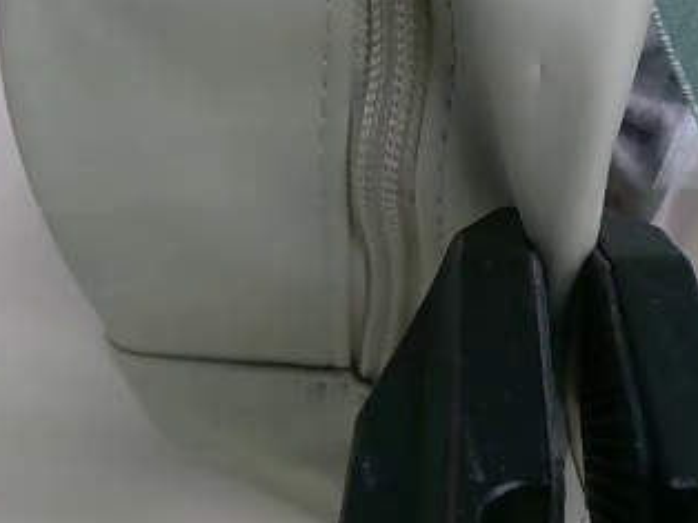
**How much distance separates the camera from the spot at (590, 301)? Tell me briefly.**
Looking through the camera, the spot at (590, 301) is about 75 millimeters away.

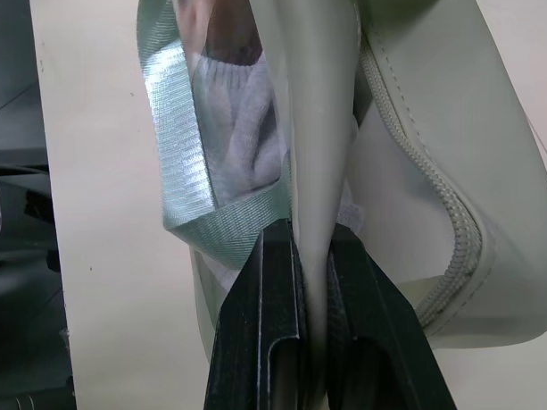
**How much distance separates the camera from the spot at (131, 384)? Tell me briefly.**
Looking through the camera, the spot at (131, 384) is about 184 millimeters away.

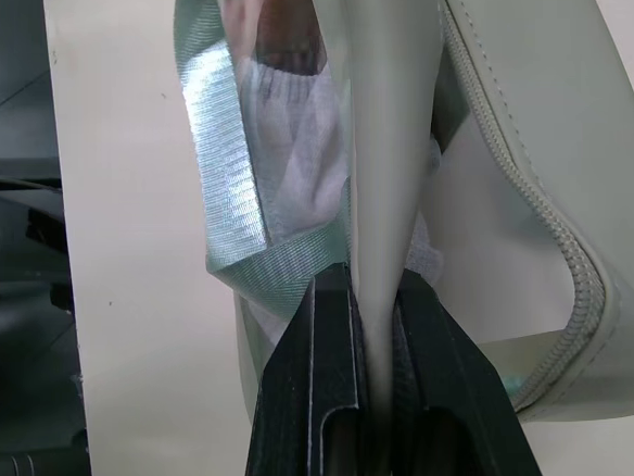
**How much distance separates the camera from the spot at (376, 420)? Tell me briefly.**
Looking through the camera, the spot at (376, 420) is about 66 millimeters away.

